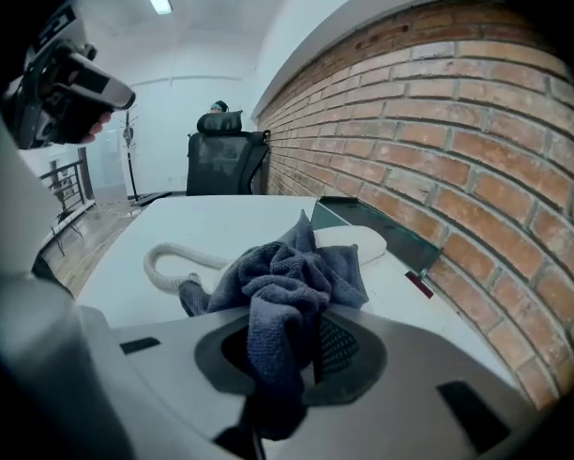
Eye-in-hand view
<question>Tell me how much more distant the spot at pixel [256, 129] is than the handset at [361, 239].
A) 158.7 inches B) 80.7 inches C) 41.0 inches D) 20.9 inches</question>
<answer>B</answer>
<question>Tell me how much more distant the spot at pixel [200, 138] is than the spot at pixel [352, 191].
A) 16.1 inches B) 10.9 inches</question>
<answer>A</answer>
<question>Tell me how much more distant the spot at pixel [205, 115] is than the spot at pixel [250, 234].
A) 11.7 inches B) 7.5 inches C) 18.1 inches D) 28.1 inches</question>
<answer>C</answer>
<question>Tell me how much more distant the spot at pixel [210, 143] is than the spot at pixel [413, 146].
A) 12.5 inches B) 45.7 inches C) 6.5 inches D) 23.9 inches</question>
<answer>D</answer>
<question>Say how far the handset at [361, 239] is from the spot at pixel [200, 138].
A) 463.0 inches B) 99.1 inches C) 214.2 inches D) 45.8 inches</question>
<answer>D</answer>
